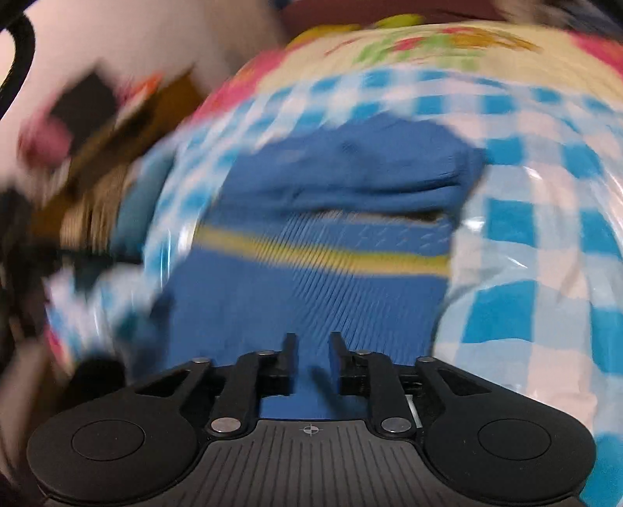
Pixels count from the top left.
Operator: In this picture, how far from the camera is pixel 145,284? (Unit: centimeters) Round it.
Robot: About 37 centimeters.
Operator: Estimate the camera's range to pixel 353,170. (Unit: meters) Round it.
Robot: About 0.30 meters.
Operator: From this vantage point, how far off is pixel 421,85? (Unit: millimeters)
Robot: About 402 millimeters.
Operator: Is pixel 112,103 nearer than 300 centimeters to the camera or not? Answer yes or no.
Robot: Yes.
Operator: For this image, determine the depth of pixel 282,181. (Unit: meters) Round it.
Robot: About 0.35 meters.
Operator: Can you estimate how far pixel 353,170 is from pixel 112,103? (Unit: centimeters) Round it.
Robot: About 176 centimeters.
